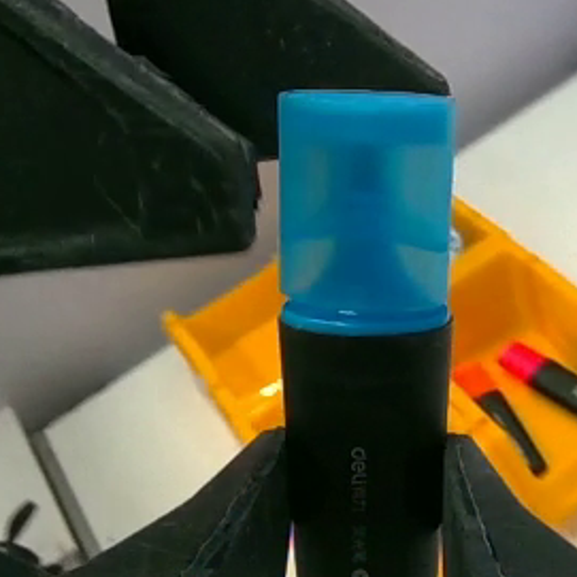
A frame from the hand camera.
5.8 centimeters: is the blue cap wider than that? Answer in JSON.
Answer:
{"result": false}
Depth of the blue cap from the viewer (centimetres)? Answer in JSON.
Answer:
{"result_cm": 11.7}
